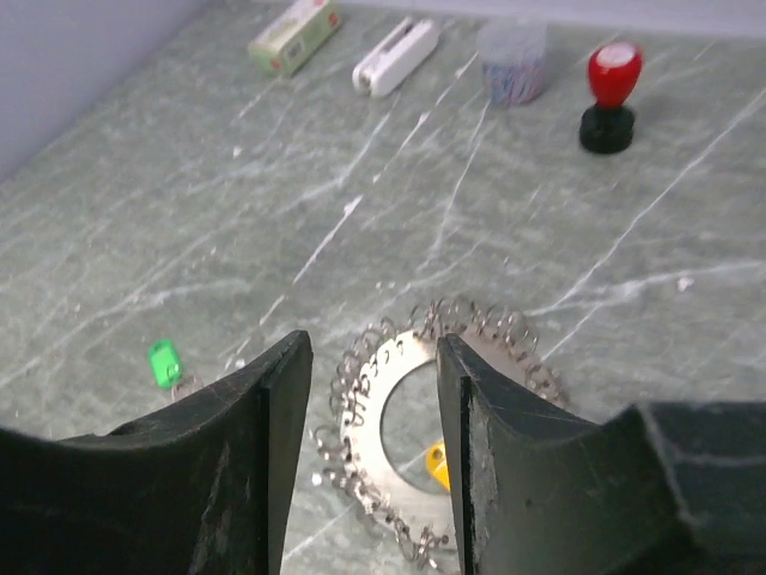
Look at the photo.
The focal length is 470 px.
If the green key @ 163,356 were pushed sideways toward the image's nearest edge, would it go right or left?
Left
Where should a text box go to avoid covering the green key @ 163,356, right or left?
Right
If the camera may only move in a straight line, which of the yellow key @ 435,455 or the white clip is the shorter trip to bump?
The yellow key
